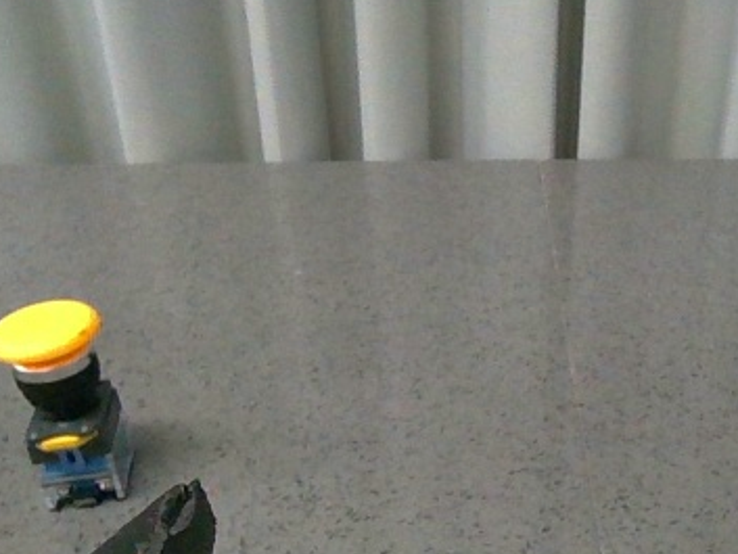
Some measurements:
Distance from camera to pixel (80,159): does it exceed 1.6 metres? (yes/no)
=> No
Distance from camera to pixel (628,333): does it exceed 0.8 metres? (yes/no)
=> No
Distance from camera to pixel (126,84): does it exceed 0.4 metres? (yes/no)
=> Yes
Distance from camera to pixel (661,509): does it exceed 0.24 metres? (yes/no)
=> Yes
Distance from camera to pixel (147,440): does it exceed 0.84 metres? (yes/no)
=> No
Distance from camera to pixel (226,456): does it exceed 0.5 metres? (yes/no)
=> No
